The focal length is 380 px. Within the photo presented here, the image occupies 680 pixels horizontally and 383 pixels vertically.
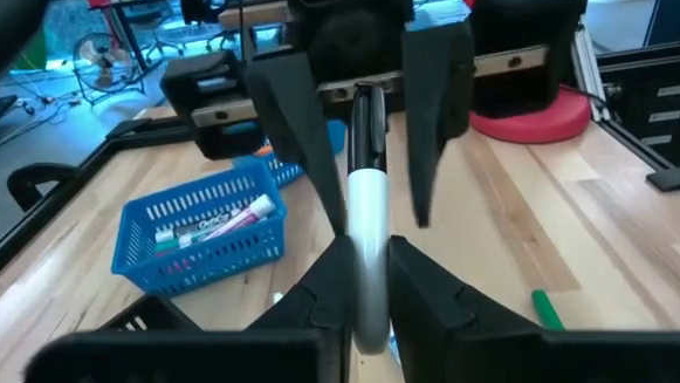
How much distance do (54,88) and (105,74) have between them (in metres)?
0.83

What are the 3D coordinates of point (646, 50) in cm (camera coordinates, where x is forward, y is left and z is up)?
(58.8, -47.8, 21.9)

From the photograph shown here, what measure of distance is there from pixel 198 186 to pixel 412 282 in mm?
370

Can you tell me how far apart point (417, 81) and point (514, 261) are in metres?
0.24

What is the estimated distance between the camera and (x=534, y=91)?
18.7cm

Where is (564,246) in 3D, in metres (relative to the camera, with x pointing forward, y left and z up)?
(0.330, -0.196, -0.048)

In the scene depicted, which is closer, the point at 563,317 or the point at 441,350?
the point at 441,350

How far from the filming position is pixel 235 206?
1.394 feet

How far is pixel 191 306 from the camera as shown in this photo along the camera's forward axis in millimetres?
339

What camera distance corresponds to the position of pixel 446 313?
0.07 metres

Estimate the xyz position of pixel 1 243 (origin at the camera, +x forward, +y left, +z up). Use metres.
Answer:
(0.440, 0.399, -0.061)

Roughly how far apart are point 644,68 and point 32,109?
4.92m

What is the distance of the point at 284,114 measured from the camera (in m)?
0.15

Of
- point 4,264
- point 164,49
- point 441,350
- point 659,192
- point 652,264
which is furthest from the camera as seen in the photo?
point 164,49

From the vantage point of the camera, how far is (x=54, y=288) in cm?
38.3

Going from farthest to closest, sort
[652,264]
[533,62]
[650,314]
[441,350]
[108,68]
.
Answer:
1. [108,68]
2. [652,264]
3. [650,314]
4. [533,62]
5. [441,350]

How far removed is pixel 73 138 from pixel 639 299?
3.83 meters

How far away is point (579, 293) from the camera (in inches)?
11.42

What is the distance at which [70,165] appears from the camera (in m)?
0.56

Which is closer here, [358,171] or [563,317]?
[358,171]

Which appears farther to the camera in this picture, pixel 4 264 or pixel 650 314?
pixel 4 264

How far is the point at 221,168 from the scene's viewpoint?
0.54 metres

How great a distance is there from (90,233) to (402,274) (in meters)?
0.49
